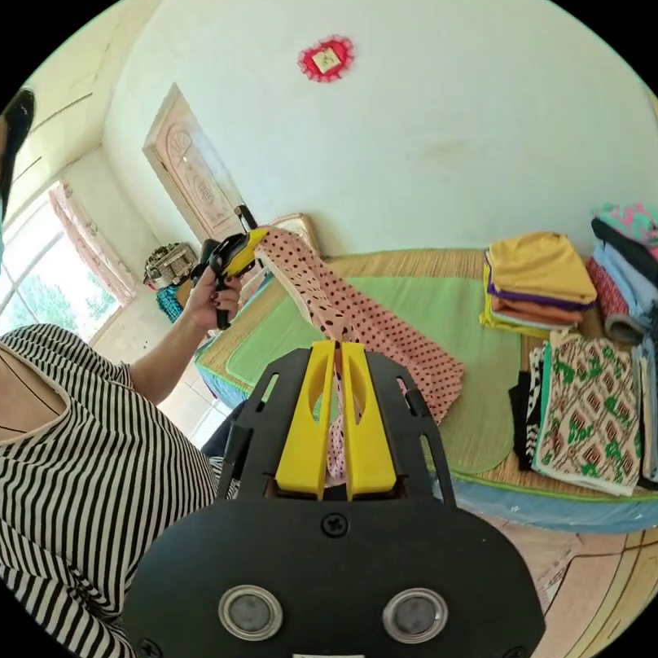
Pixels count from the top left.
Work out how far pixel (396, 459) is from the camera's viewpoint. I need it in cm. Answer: Pixel (396, 459) sits about 6.0cm away.
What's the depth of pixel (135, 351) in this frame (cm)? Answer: 219.3cm or so.
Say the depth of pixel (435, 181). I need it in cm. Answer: I'd say 79.2cm.
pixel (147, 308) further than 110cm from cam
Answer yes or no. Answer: yes
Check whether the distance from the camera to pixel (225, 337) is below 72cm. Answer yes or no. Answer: no
